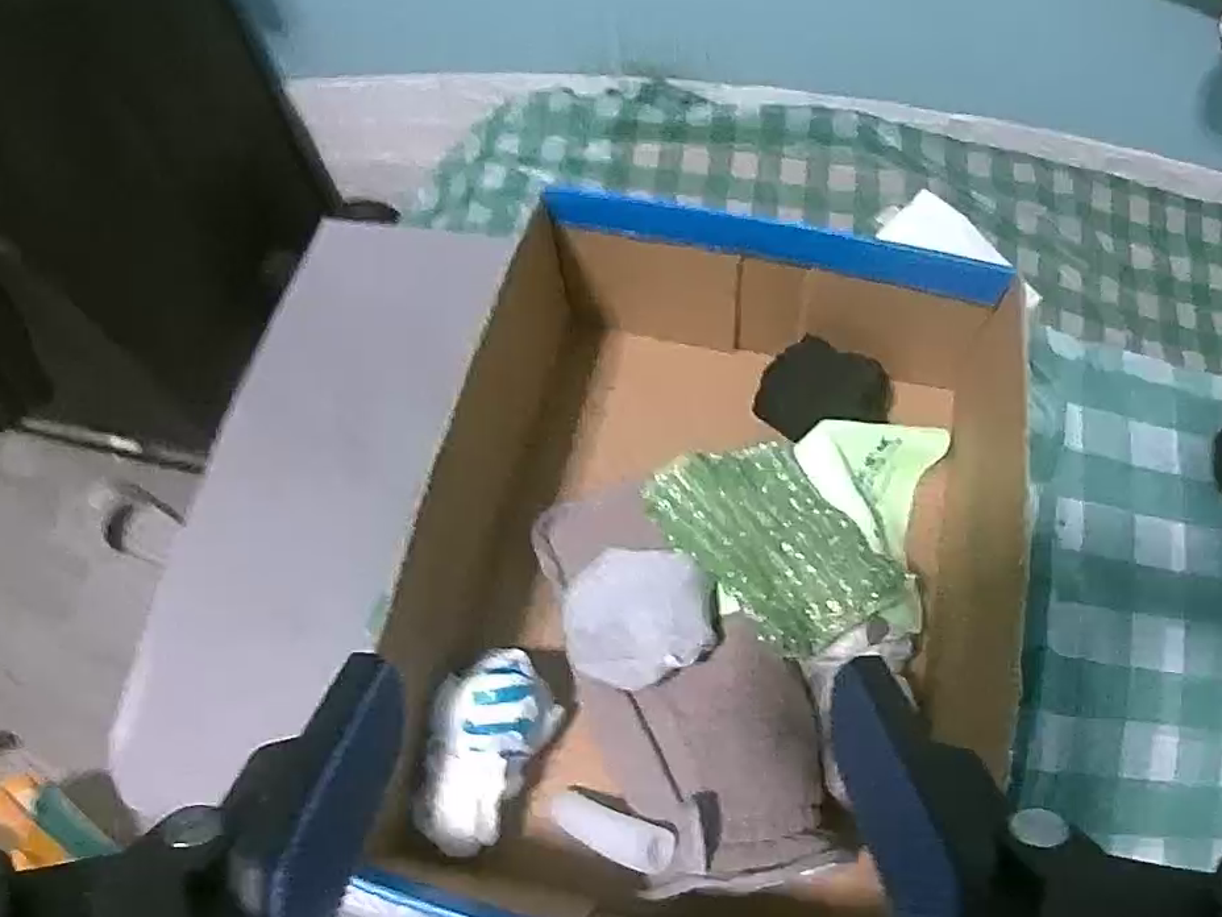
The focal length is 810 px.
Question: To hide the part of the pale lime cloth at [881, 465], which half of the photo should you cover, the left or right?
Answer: Right

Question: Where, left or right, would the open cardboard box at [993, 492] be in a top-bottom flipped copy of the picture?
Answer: Right

